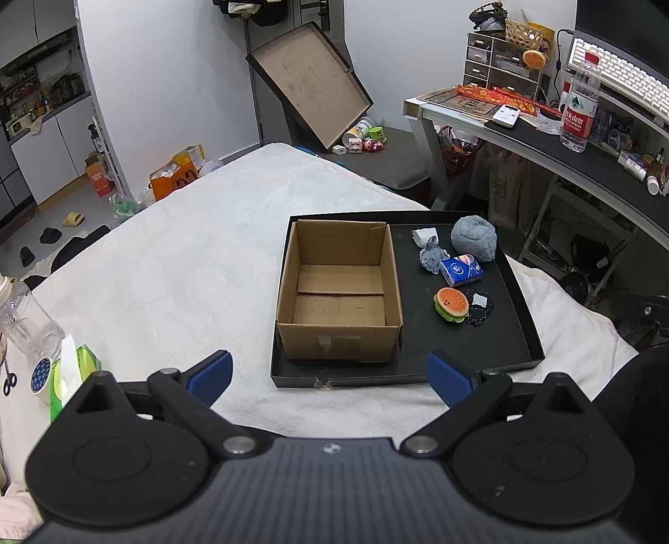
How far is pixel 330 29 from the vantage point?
1.01m

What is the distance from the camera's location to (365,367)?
42.0 cm

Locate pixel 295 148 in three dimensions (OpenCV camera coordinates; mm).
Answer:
(-103, -398, 884)

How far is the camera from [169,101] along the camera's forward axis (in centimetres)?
128.5

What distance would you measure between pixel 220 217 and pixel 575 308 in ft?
2.54

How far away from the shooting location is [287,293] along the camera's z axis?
41.2 centimetres

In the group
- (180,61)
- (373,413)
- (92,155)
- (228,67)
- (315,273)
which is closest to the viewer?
(373,413)

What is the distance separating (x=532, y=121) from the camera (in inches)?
20.34

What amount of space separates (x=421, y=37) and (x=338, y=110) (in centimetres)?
41.1

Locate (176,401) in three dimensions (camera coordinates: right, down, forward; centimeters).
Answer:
(-4.2, 3.3, 7.3)

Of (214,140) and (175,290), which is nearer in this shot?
(175,290)

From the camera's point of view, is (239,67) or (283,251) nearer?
(283,251)

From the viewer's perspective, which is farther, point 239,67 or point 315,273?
point 239,67

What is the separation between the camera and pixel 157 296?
0.53 metres

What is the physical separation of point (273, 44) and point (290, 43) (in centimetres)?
8.2

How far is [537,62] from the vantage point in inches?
19.11

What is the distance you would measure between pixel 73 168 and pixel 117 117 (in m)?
1.25

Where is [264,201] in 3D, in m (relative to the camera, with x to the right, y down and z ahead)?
(-0.155, -0.186, 0.713)

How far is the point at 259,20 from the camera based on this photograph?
3.589 ft

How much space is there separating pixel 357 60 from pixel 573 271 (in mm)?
1100

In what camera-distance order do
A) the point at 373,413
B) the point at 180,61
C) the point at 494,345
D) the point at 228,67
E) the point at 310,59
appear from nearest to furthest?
the point at 373,413
the point at 494,345
the point at 310,59
the point at 180,61
the point at 228,67

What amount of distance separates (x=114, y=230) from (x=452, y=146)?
0.96m

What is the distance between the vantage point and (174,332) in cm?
46.9
